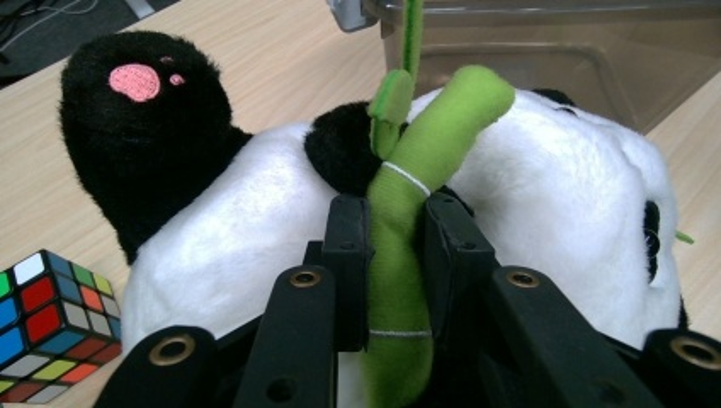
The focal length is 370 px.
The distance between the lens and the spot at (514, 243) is 9.5 cm.
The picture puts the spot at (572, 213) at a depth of 9.3 cm.
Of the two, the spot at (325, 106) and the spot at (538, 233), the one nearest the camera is the spot at (538, 233).
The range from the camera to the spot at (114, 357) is 23.0 cm.
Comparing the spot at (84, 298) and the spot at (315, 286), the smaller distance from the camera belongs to the spot at (315, 286).
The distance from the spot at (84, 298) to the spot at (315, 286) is 21.6 cm.
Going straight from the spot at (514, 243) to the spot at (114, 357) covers 25.2 cm.
